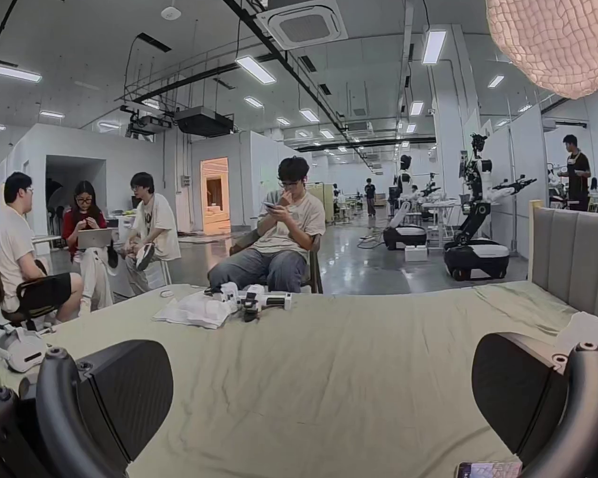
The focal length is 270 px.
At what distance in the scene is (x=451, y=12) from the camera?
3886 mm

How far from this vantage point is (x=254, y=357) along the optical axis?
765mm

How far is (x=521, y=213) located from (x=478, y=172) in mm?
1094

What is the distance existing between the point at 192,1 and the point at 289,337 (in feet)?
20.870

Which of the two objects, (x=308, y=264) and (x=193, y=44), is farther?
(x=193, y=44)

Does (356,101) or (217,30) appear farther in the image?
(356,101)

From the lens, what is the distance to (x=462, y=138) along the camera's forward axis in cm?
504.3

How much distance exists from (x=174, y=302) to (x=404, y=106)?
800.5 cm

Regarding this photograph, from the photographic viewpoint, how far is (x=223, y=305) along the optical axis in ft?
3.480

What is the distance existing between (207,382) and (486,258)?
104.43 inches

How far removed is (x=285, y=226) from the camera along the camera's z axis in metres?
1.902

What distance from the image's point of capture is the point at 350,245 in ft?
16.523

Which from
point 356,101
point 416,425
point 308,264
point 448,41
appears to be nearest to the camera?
point 416,425

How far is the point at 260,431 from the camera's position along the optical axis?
0.472m

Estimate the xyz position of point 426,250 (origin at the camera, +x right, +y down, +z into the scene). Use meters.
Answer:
(1.734, 0.184, 3.411)

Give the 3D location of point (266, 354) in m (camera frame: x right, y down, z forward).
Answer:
(-0.105, 0.355, 0.782)

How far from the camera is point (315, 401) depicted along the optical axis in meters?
0.560

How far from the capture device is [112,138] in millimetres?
6334

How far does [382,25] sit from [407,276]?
19.347ft

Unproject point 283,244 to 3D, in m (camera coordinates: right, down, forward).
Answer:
(-0.105, 0.038, 1.825)

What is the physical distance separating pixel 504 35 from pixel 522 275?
7.832 ft

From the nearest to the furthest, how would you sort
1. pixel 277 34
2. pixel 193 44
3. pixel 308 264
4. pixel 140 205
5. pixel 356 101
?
pixel 308 264, pixel 140 205, pixel 277 34, pixel 193 44, pixel 356 101

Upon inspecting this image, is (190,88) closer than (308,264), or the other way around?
(308,264)
